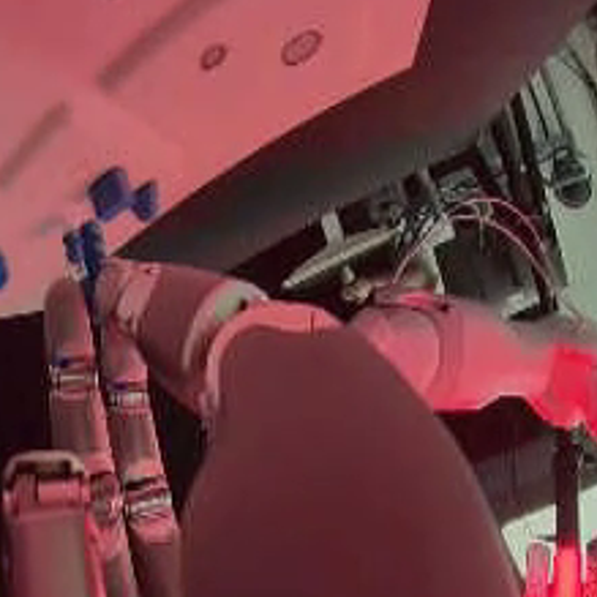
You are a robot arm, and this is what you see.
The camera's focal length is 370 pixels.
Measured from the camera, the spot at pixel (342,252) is 1618 mm away.
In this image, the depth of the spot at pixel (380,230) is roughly 1622 mm.
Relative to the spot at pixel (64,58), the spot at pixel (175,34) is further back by 24 mm.
